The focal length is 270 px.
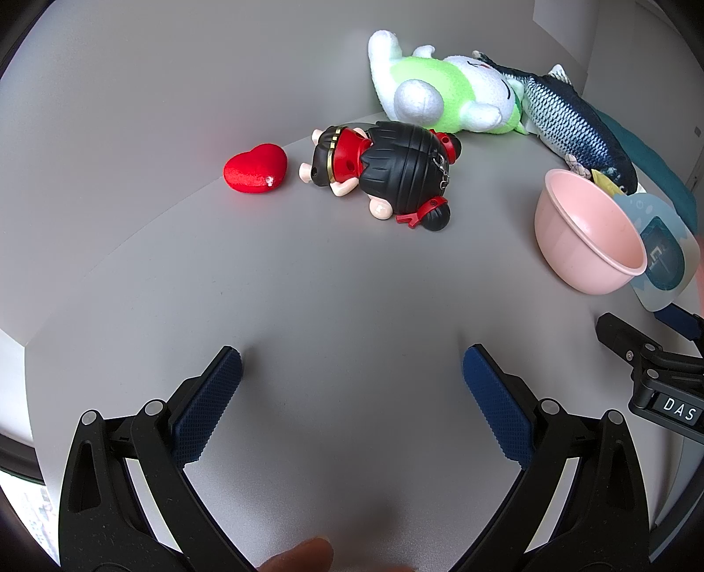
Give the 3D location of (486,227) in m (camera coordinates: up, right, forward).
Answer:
(0.033, 0.083, 0.152)

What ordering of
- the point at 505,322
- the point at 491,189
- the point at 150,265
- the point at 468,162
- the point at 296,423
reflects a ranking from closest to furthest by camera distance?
the point at 296,423
the point at 505,322
the point at 150,265
the point at 491,189
the point at 468,162

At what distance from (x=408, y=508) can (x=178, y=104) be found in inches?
10.04

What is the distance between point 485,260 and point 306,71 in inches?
8.10

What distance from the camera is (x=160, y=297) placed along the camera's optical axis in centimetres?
12.2

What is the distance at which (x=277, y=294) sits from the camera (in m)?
0.124

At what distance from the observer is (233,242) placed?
0.144m

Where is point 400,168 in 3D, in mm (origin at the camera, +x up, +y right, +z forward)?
(53, 23, 120)

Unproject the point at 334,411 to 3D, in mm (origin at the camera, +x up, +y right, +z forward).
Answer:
(-49, -7, 94)

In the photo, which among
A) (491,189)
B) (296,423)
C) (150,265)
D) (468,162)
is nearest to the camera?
(296,423)

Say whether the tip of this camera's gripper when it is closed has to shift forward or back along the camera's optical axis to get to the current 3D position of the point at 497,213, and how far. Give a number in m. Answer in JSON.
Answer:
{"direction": "forward", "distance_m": 0.030}

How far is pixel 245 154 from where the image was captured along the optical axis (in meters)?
0.160

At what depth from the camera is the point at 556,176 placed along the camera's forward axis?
0.407 ft

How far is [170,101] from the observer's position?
0.122 m

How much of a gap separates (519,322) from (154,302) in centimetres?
19.1

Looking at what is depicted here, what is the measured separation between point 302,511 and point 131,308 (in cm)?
13.7

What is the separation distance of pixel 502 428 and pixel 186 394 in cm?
10.2

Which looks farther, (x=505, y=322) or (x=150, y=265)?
(x=150, y=265)

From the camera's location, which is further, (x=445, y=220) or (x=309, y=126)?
(x=309, y=126)

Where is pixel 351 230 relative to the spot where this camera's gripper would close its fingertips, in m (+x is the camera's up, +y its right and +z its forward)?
(0.063, 0.000, 0.017)

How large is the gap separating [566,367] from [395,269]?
0.103 metres

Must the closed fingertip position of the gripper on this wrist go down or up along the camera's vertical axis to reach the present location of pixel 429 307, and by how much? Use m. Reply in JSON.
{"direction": "up", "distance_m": 0.023}

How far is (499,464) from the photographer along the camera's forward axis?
7.8 cm

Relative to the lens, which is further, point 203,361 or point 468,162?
point 468,162

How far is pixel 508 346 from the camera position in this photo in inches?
4.23

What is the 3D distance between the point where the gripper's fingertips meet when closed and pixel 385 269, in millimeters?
44

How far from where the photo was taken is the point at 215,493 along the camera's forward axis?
0.071 metres
